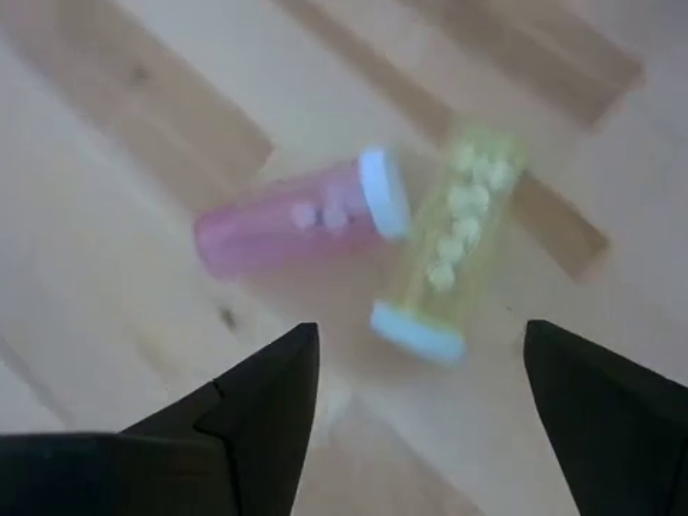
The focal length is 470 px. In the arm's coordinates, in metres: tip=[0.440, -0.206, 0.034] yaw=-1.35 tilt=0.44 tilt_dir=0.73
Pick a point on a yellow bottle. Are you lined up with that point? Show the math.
Yellow bottle: at (453, 242)
Spot straight below the gripper: (428, 337)
Gap right in the picture ≈ 0.005 m
Gap up in the picture ≈ 0.027 m
Picture right, in the arm's axes = (cos(yaw), sin(yaw)) = (cos(-1.35), sin(-1.35)) = (0.219, -0.976)
Picture up, in the arm's axes = (-sin(yaw), cos(yaw)) = (0.976, 0.219)
Move = gap right · picture right + gap up · picture up = 0.005 · (0.219, -0.976) + 0.027 · (0.976, 0.219) = (0.027, 0.001) m
Target = tip + move = (0.440, -0.206) + (0.027, 0.001) = (0.467, -0.205) m
Distance to move = √(0.027² + 0.001²) = 0.027 m
Lined up (within 0.02 m)? 0.027 ≥ 0.02, so no
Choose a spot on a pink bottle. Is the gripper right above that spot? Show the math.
Pink bottle: at (295, 230)
Spot straight below the gripper: (428, 337)
Gap right in the picture ≈ -0.046 m
Gap up in the picture ≈ 0.032 m
Picture right, in the arm's axes = (cos(yaw), sin(yaw)) = (cos(-1.35), sin(-1.35)) = (0.219, -0.976)
Picture up, in the arm's axes = (-sin(yaw), cos(yaw)) = (0.976, 0.219)
Move = gap right · picture right + gap up · picture up = -0.046 · (0.219, -0.976) + 0.032 · (0.976, 0.219) = (0.021, 0.052) m
Target = tip + move = (0.440, -0.206) + (0.021, 0.052) = (0.461, -0.154) m
Distance to move = √(0.021² + 0.052²) = 0.056 m
Lined up (within 0.02 m)? 0.056 ≥ 0.02, so no
